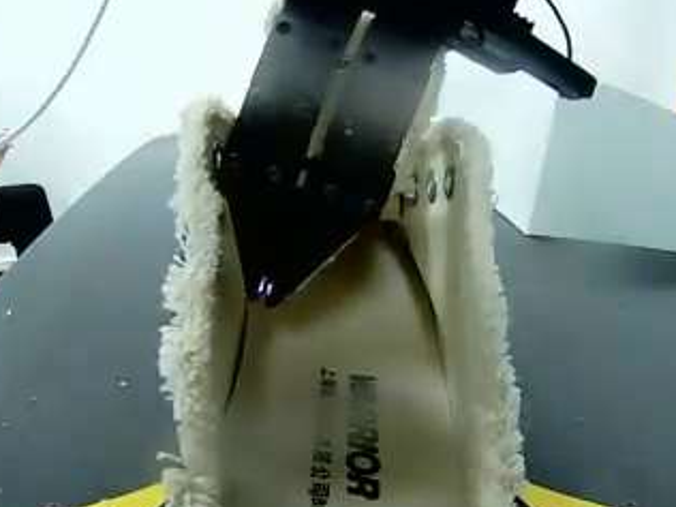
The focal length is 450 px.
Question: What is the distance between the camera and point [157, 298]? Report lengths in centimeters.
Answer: 22 centimeters from the camera.

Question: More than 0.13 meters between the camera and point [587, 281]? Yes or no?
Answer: yes

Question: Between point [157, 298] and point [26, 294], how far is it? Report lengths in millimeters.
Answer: About 86 millimeters.

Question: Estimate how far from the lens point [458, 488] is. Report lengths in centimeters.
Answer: 9 centimeters from the camera.

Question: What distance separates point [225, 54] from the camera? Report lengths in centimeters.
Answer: Estimated at 126 centimeters.

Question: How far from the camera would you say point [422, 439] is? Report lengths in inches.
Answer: 4 inches.

